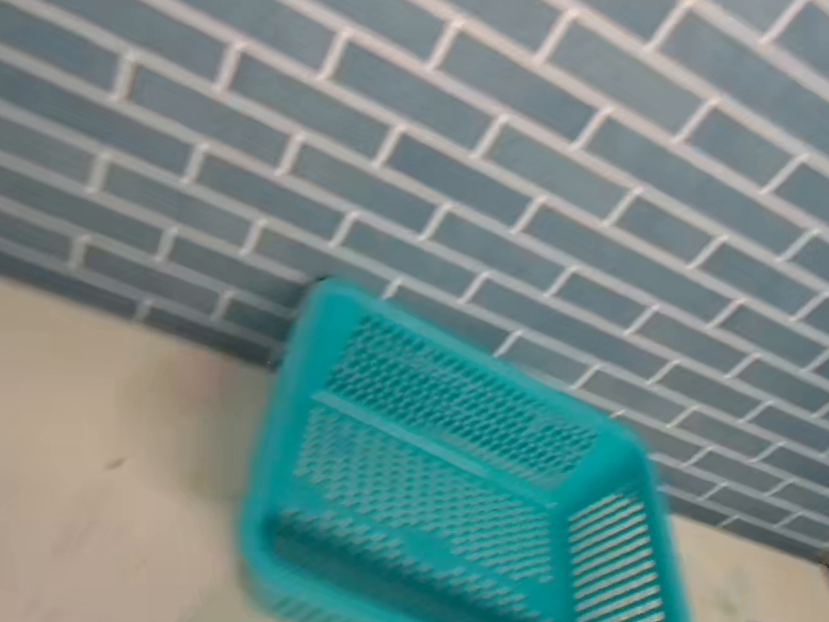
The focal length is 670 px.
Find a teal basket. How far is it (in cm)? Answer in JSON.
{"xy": [462, 457], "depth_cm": 67.1}
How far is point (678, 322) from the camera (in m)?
0.619
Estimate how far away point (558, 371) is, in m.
0.648
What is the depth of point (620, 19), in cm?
44.4
